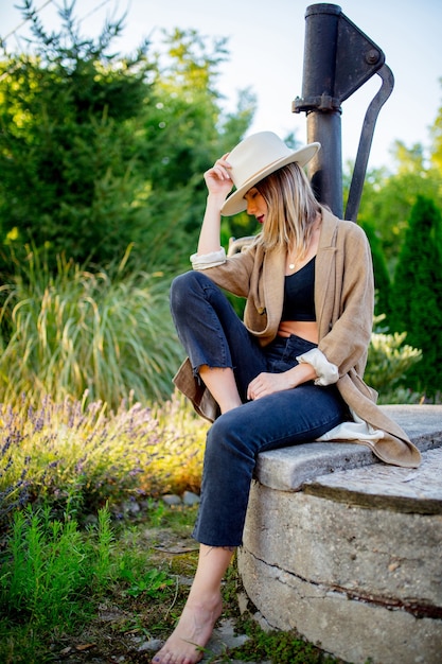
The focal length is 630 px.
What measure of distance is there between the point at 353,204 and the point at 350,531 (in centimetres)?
150

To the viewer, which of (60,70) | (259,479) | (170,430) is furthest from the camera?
(60,70)

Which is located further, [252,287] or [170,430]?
[170,430]

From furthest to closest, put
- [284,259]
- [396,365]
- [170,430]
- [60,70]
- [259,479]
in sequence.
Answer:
1. [60,70]
2. [396,365]
3. [170,430]
4. [284,259]
5. [259,479]

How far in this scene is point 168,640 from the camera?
1.97 m

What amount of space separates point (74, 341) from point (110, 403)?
2.03 ft

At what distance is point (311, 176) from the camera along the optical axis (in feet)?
9.38

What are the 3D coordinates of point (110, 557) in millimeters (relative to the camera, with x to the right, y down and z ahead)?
(-459, 938, 2619)

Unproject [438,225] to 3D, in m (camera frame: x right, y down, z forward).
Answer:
(2.11, -1.04, 6.12)

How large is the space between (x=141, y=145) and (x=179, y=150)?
3621 mm

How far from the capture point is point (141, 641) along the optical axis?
2.07 meters

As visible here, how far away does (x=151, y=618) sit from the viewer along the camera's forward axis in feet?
7.18

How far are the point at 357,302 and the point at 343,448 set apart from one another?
53 centimetres

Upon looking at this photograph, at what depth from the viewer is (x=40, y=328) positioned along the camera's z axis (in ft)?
17.0

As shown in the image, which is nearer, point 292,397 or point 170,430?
point 292,397

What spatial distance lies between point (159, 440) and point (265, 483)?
5.86 feet

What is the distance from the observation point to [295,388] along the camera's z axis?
2.31 meters

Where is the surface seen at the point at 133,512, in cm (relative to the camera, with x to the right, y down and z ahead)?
(-46, 95, 331)

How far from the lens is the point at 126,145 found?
7.35 meters

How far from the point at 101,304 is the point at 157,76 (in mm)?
3970

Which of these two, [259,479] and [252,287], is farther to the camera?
[252,287]

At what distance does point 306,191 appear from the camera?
2.54m

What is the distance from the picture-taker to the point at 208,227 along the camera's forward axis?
267 centimetres
